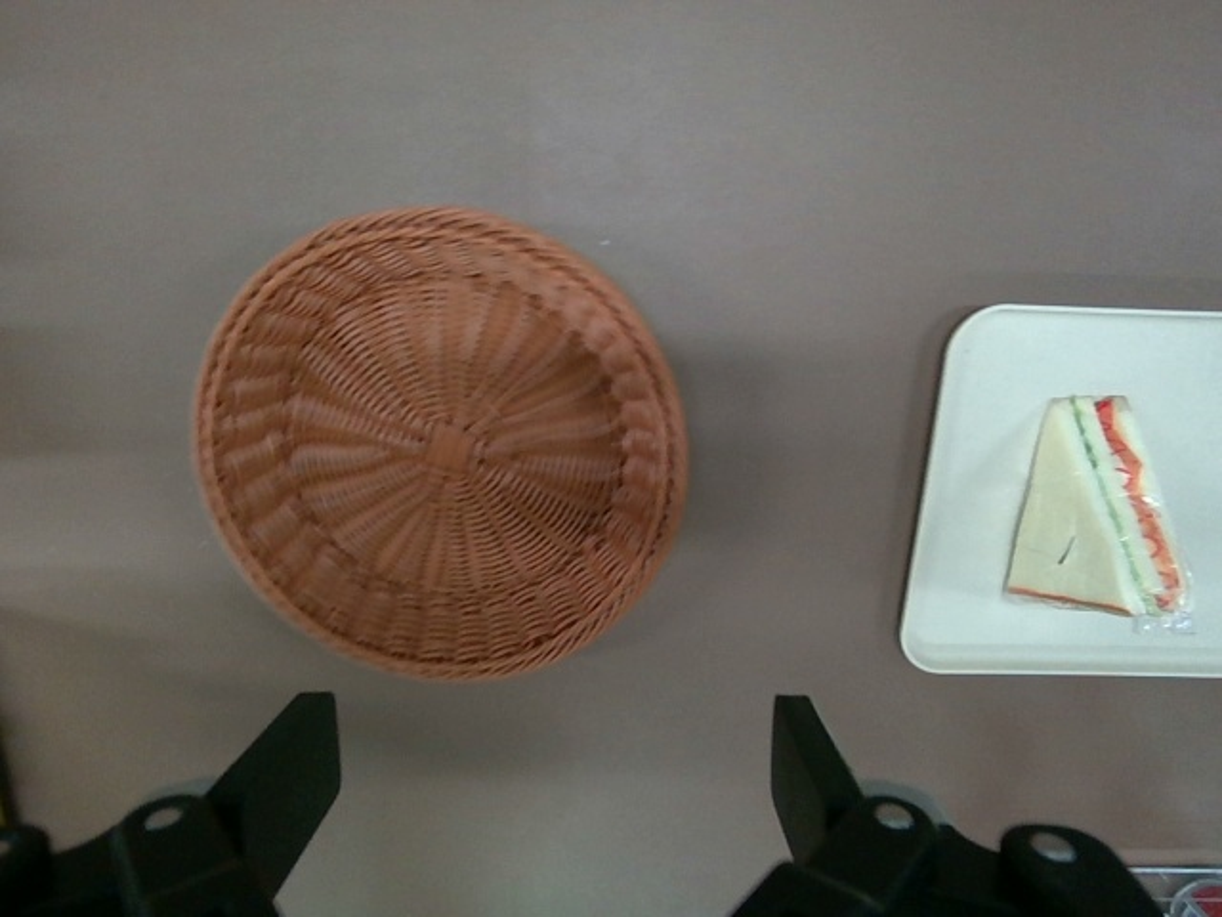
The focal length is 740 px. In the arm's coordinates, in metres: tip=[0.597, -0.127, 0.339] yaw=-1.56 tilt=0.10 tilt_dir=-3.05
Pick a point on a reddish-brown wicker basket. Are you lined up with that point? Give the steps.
Reddish-brown wicker basket: pixel (440, 440)
Going straight down, the gripper lands at: (589, 417)
Error right in the image ≈ -0.097 m
Error up in the image ≈ -0.014 m
Image right, in the arm's axes = (cos(yaw), sin(yaw)) = (cos(-1.56), sin(-1.56)) = (0.011, -1.000)
Image up, in the arm's axes = (-sin(yaw), cos(yaw)) = (1.000, 0.011)
Move = error right × image right + error up × image up = -0.097 × (0.011, -1.000) + (-0.014) × (1.000, 0.011) = (-0.015, 0.097) m
New position = tip + move = (0.597, -0.127) + (-0.015, 0.097) = (0.582, -0.030) m
Length of the move = √((-0.015)² + 0.097²) = 0.098 m
Lined up (within 0.02 m)? 0.098 ≥ 0.02, so no
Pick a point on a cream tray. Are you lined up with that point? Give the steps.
Cream tray: pixel (993, 383)
Going straight down, the gripper lands at: (589, 417)
Error right in the image ≈ 0.267 m
Error up in the image ≈ 0.016 m
Image right, in the arm's axes = (cos(yaw), sin(yaw)) = (cos(-1.56), sin(-1.56)) = (0.011, -1.000)
Image up, in the arm's axes = (-sin(yaw), cos(yaw)) = (1.000, 0.011)
Move = error right × image right + error up × image up = 0.267 × (0.011, -1.000) + 0.016 × (1.000, 0.011) = (0.019, -0.267) m
New position = tip + move = (0.597, -0.127) + (0.019, -0.267) = (0.616, -0.394) m
Length of the move = √(0.019² + (-0.267)²) = 0.268 m
Lined up (within 0.02 m)? 0.268 ≥ 0.02, so no
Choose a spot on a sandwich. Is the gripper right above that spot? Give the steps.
Sandwich: pixel (1093, 512)
Going straight down, the gripper lands at: (589, 417)
Error right in the image ≈ 0.305 m
Error up in the image ≈ -0.054 m
Image right, in the arm's axes = (cos(yaw), sin(yaw)) = (cos(-1.56), sin(-1.56)) = (0.011, -1.000)
Image up, in the arm's axes = (-sin(yaw), cos(yaw)) = (1.000, 0.011)
Move = error right × image right + error up × image up = 0.305 × (0.011, -1.000) + (-0.054) × (1.000, 0.011) = (-0.051, -0.306) m
New position = tip + move = (0.597, -0.127) + (-0.051, -0.306) = (0.546, -0.433) m
Length of the move = √((-0.051)² + (-0.306)²) = 0.310 m
Lined up (within 0.02 m)? 0.310 ≥ 0.02, so no
